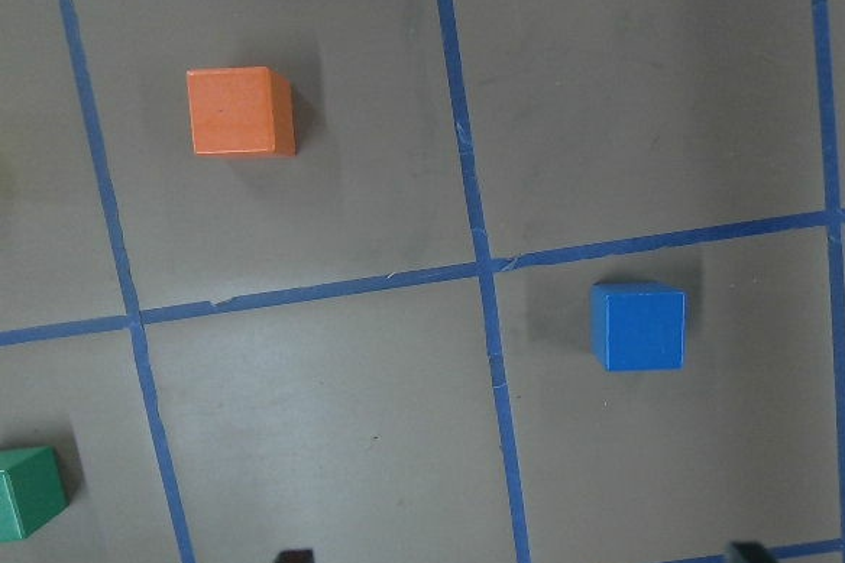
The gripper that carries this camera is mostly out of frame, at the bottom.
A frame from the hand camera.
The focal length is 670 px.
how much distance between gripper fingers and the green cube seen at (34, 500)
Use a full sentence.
The green cube seen at (34, 500) is located 43.2cm from the end effector's fingertips.
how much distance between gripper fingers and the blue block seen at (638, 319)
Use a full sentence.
The blue block seen at (638, 319) is located 27.7cm from the end effector's fingertips.
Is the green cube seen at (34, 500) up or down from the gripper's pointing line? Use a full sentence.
For pointing at the green cube seen at (34, 500), the required vertical shift in the tool frame is down.
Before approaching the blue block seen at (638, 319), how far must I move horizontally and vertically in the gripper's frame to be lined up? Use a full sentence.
To center the blue block seen at (638, 319) on the tool axis, the gripper moves 9.4cm to the right and 2.9cm up.
